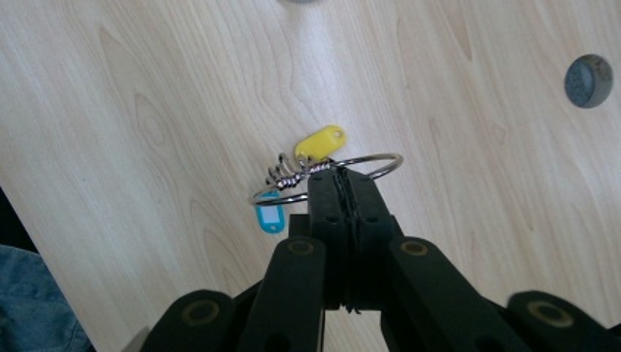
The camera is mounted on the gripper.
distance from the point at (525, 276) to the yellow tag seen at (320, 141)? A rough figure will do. Around 25 centimeters.
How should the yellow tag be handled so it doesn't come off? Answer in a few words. Gently, without tugging on it.
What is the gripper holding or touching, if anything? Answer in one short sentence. The gripper appears to be holding a metal ring with small coloured tags on it.
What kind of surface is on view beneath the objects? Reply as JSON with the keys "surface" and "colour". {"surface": "wood-grain tabletop", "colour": "light beige"}
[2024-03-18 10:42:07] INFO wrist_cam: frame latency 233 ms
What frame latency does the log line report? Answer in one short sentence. The log line reports a frame latency of 233 ms.
